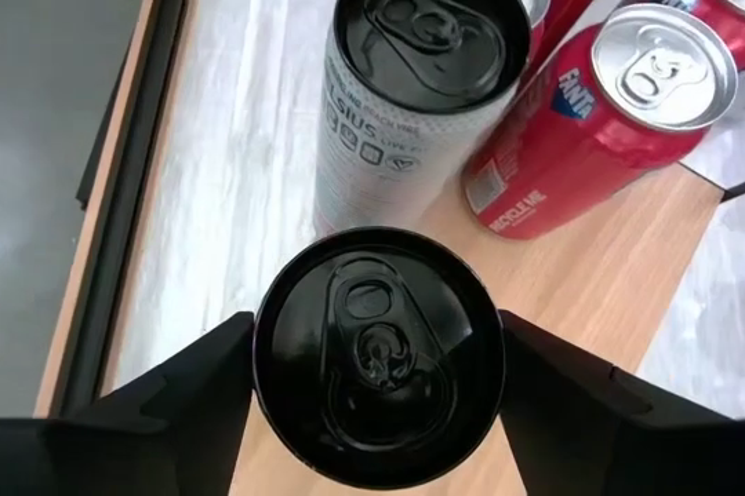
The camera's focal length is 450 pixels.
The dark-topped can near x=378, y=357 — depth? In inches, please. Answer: It's 3.7 in away.
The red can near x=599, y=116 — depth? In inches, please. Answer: It's 6.5 in away.
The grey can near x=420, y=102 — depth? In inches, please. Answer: It's 4.7 in away.
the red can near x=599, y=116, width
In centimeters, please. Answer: About 5.9 cm, judging by the image.
